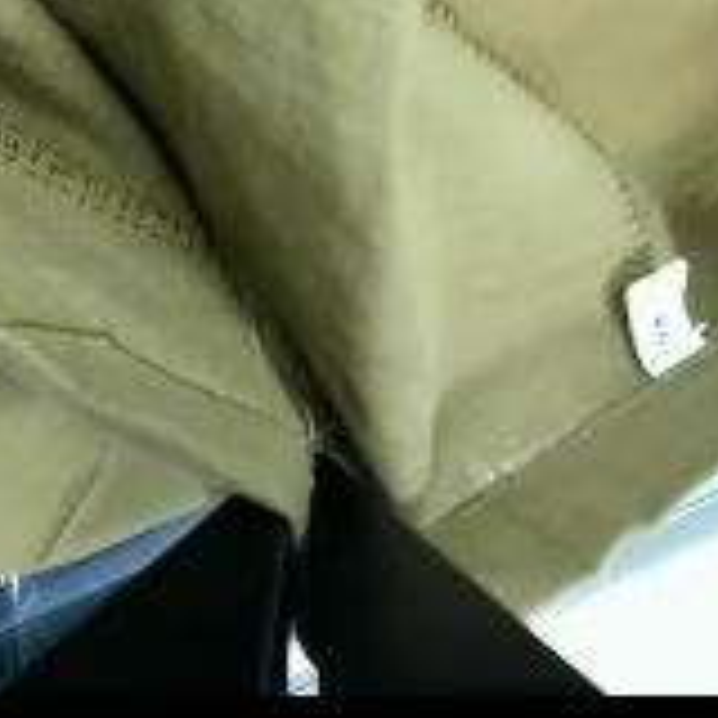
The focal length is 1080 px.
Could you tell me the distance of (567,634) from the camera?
11.20 inches

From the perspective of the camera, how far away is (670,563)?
0.943ft

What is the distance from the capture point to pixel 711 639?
0.981ft

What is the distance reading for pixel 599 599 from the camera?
28.4 centimetres

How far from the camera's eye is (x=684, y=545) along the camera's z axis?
287mm

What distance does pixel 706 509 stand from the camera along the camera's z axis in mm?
285

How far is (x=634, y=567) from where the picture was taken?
0.284m
